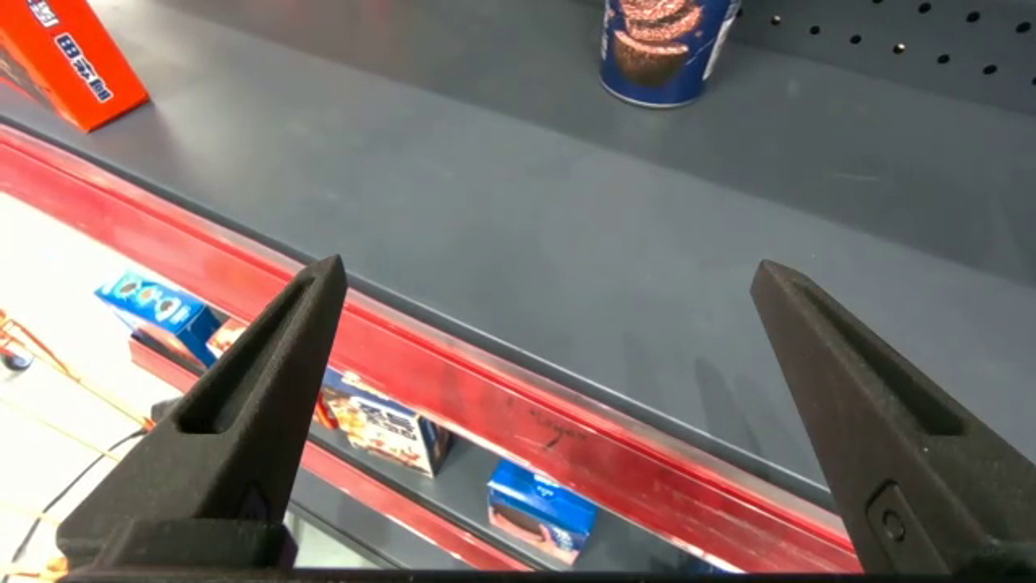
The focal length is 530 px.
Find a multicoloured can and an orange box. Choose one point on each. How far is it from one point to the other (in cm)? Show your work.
Multicoloured can: pixel (664, 34), depth ≈ 29.5 cm
Orange box: pixel (62, 62), depth ≈ 27.6 cm
Gap across the image ≈ 32.3 cm
Depth gap = 29.5 − 27.6 = 1.9 cm
Total distance = √(gap across the image² + depth gap²) = √(32.3² + 1.9²) = 32.4 cm
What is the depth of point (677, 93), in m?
0.312
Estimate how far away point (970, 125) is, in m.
0.310
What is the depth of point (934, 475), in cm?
7.1
